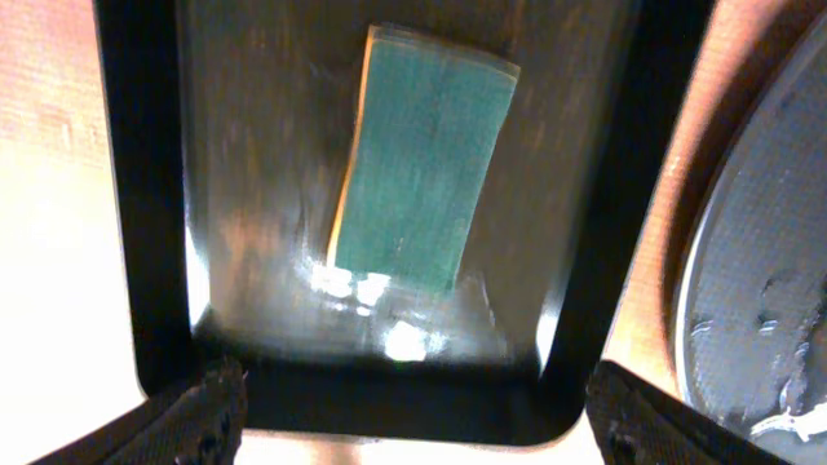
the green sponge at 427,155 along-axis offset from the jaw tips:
7.8 centimeters
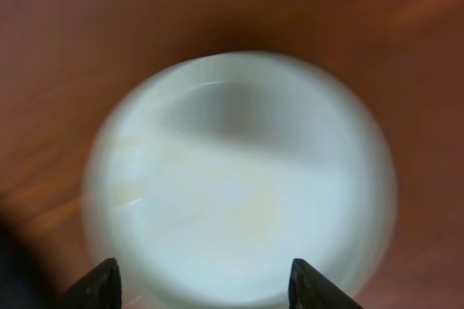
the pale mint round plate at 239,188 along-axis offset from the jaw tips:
12.4 centimeters
